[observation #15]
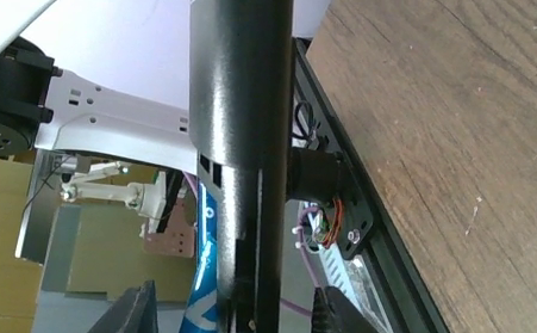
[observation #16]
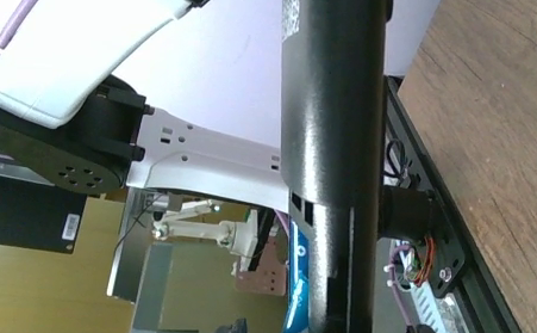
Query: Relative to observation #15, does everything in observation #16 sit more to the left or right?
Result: right
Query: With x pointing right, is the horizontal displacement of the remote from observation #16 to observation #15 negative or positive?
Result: negative
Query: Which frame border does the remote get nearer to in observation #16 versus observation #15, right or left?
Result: right
